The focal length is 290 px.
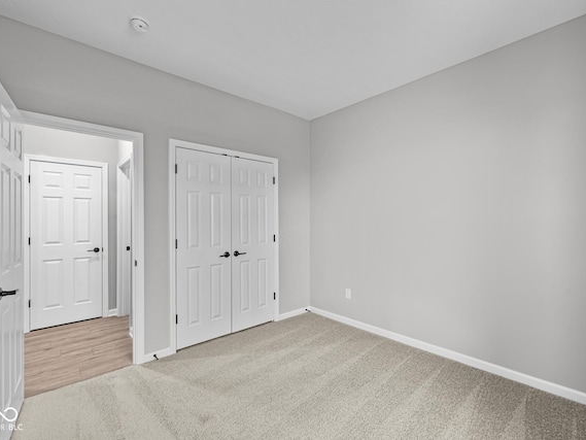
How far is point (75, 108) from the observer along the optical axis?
243 centimetres

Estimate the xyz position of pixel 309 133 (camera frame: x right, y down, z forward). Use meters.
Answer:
(0.25, -1.26, 4.27)

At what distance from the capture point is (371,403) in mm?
2110

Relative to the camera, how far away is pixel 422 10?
2.05 metres

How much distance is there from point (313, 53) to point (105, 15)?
160 centimetres

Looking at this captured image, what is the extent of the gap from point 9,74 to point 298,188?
116 inches

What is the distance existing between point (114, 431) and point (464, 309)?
2.89 metres

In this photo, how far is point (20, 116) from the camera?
6.83 feet

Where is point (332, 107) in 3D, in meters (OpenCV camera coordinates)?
(0.51, -1.45, 3.79)

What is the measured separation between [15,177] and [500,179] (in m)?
3.71

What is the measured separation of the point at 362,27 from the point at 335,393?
9.22 ft

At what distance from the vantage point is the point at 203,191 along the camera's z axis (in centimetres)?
319

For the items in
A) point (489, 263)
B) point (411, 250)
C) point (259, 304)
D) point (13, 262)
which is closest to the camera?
point (13, 262)

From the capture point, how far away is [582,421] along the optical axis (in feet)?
6.21

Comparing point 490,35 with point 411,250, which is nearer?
point 490,35

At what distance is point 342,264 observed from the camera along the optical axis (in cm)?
383

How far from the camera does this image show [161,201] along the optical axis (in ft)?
9.52

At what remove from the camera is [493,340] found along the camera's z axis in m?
2.51

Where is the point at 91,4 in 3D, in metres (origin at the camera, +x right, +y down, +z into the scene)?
(-1.38, -1.47, 2.04)

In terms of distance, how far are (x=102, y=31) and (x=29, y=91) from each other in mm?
707

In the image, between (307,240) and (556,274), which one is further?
(307,240)

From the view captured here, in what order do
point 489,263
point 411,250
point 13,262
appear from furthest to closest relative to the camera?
point 411,250 → point 489,263 → point 13,262

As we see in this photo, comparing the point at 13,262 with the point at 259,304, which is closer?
the point at 13,262
